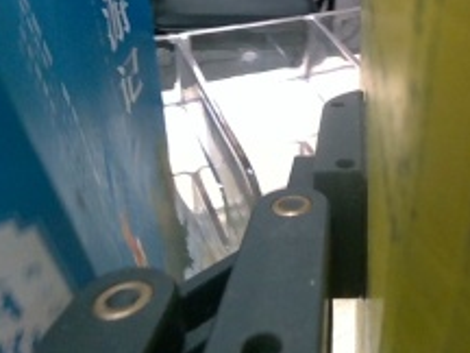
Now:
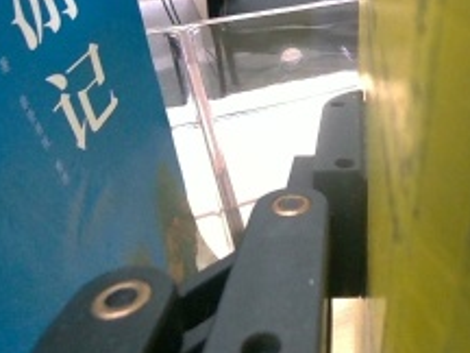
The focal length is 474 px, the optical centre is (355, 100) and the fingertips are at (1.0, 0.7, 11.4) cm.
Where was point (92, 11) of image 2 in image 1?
[135, 27]
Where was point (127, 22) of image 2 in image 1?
[147, 33]
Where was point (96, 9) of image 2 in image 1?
[136, 26]
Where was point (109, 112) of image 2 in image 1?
[138, 91]
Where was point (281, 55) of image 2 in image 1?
[241, 52]
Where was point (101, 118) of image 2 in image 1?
[135, 95]
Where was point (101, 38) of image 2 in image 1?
[138, 44]
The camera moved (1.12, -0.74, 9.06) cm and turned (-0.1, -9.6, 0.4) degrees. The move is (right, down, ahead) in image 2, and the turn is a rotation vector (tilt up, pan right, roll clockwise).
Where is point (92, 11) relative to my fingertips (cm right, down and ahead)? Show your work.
Match in image 1: (135, 27)
Lens distortion: small
Corrected for the turn = (135, 27) rotated by (0.1, 9.6, -0.4) degrees = (225, 32)
Parallax in x = 225 - 92 = 133 px
Pixels from centre = 225 - 355 = -130 px
Depth = (focal length × move right - pixels from centre × move ahead) / parallax = (474 × 1.12 - (-130) × 9.06) / 133 = (530.88 - (-1177.8)) / 133 = 1708.68 / 133 = 12.8 cm
Right of the camera = (x - centre x) × depth / focal length = (92 - 355) × 12.8 / 474 = -7.1 cm
Down from the camera = (y - centre y) × depth / focal length = (11 - 100) × 12.8 / 474 = -2.4 cm
From the fingertips = (right, down, depth) - fingertips = (-7.1, -2.4, 12.8) - (1.0, 0.7, 11.4) = (-8.1, -3.1, 1.4) cm
Would the fingertips close on that exact spot? no
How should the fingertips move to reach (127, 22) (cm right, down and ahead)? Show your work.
Match in image 1: (147, 33)
Lens distortion: small
Corrected for the turn = (147, 33) rotated by (0.1, 9.6, -0.4) degrees = (236, 37)
Parallax in x = 236 - 127 = 109 px
Pixels from centre = 236 - 355 = -119 px
Depth = (focal length × move right - pixels from centre × move ahead) / parallax = (474 × 1.12 - (-119) × 9.06) / 109 = (530.88 - (-1078.14)) / 109 = 1609.02 / 109 = 14.8 cm
Right of the camera = (x - centre x) × depth / focal length = (127 - 355) × 14.8 / 474 = -7.1 cm
Down from the camera = (y - centre y) × depth / focal length = (22 - 100) × 14.8 / 474 = -2.4 cm
From the fingertips = (right, down, depth) - fingertips = (-7.1, -2.4, 14.8) - (1.0, 0.7, 11.4) = (-8.1, -3.1, 3.4) cm
Would the fingertips close on that exact spot? no
